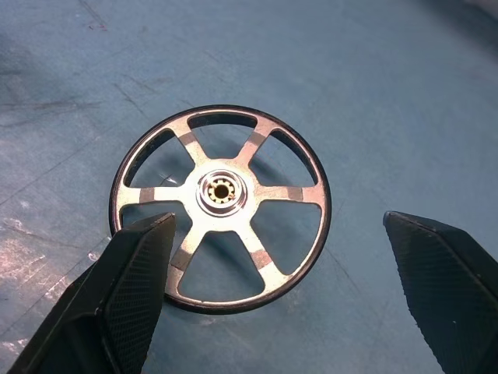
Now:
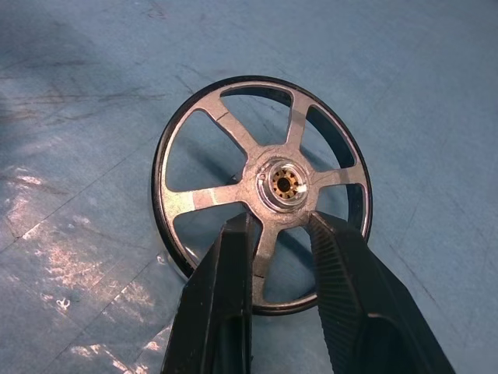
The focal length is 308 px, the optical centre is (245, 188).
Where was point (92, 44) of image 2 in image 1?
[29, 55]
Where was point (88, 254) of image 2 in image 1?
[18, 254]
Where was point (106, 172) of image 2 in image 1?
[40, 177]
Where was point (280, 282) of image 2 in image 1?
[208, 273]
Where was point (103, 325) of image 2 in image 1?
[31, 320]
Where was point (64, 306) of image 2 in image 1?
out of view
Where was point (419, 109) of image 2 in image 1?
[351, 113]
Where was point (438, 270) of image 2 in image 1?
[360, 258]
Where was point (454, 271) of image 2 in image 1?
[375, 258]
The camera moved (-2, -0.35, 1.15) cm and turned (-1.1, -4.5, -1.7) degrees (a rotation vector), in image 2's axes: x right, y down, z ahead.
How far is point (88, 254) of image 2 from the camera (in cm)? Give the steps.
In image 1: (18, 254)
Lens distortion: small
With the camera's turn undone = (18, 254) rotated by (1.1, 4.5, 1.7) degrees = (52, 239)
Shift in x = 52 - 88 = -36 px
Pixels from centre = 52 - 245 = -193 px
Depth = (focal length × move right - pixels from centre × move ahead) / shift = (308 × (-2) - (-193) × 1.15) / (-36) = (-616 - (-221.95)) / (-36) = -394.05 / (-36) = 10.9 cm
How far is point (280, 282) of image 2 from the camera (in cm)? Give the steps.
In image 1: (208, 273)
Lens distortion: small
With the camera's turn undone = (208, 273) rotated by (1.1, 4.5, 1.7) degrees = (230, 265)
Shift in x = 230 - 280 = -50 px
Pixels from centre = 230 - 245 = -15 px
Depth = (focal length × move right - pixels from centre × move ahead) / shift = (308 × (-2) - (-15) × 1.15) / (-50) = (-616 - (-17.25)) / (-50) = -598.75 / (-50) = 12.0 cm
